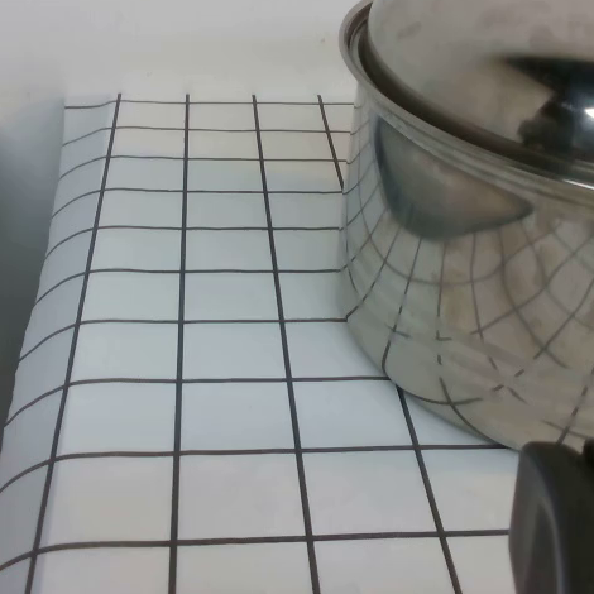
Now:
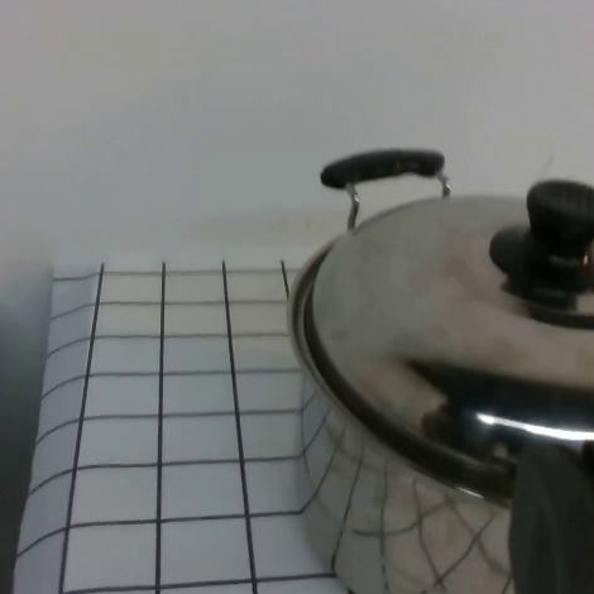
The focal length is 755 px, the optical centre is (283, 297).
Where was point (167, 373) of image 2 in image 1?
[191, 191]
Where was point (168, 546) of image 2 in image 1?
[193, 345]
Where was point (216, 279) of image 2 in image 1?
[246, 110]
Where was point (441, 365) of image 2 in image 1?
[543, 57]
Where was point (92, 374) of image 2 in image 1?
[108, 189]
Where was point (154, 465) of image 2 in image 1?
[177, 273]
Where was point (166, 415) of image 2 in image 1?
[190, 228]
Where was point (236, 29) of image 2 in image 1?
out of view
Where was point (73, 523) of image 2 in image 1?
[84, 320]
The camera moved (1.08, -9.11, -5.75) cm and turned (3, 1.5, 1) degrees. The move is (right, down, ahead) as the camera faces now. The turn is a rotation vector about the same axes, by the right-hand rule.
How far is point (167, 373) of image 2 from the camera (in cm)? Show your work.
Same point in image 1: (191, 191)
Lens distortion: small
Without the rotation = (191, 191) rotated by (-3, -1.5, -1) degrees = (170, 233)
Parallax in y = 233 - 373 = -140 px
Pixels from centre = 233 - 297 = -64 px
Depth = (focal length * move down - pixels from centre * move ahead) / parallax = (755 * (-9.11) - (-64) * (-5.75)) / (-140) = (-6878.05 - 368) / (-140) = -7246.05 / (-140) = 51.8 cm
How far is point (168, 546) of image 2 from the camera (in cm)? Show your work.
Same point in image 1: (193, 345)
Lens distortion: small
Without the rotation = (193, 345) rotated by (-3, -1.5, -1) degrees = (174, 387)
Parallax in y = 387 - 546 = -159 px
Pixels from centre = 387 - 297 = 90 px
Depth = (focal length * move down - pixels from centre * move ahead) / parallax = (755 * (-9.11) - 90 * (-5.75)) / (-159) = (-6878.05 - (-517.5)) / (-159) = -6360.55 / (-159) = 40.0 cm
